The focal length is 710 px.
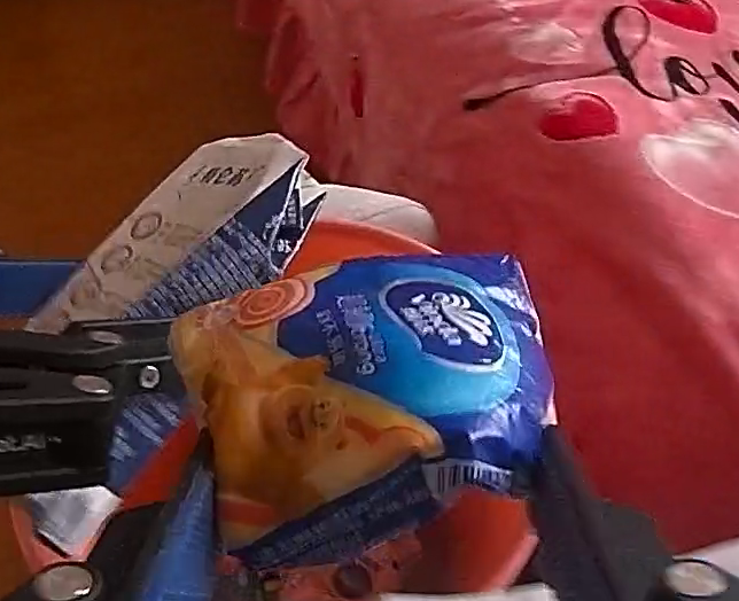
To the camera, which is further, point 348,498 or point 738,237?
point 738,237

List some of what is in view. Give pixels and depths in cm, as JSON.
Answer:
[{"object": "snack packet", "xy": [368, 405], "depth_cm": 10.6}]

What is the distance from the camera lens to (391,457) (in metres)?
0.101

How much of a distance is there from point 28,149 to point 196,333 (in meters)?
1.207

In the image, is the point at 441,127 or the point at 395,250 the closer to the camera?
the point at 395,250

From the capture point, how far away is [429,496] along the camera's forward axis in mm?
104

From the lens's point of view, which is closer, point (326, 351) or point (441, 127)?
point (326, 351)

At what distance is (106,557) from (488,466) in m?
0.057

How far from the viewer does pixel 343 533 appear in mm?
106

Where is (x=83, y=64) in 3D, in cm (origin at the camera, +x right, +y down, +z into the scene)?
(-58.6, -47.4, 130.1)

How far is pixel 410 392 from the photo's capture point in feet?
0.349

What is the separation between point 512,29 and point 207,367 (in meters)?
0.481

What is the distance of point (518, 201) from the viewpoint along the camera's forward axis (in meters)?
0.435

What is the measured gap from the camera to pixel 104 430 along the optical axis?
120 millimetres

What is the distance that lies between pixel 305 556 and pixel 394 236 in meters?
0.234

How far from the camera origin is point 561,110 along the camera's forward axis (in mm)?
444

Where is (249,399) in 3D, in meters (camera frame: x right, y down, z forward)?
(-0.019, 0.016, 0.113)

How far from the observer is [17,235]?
101.5cm
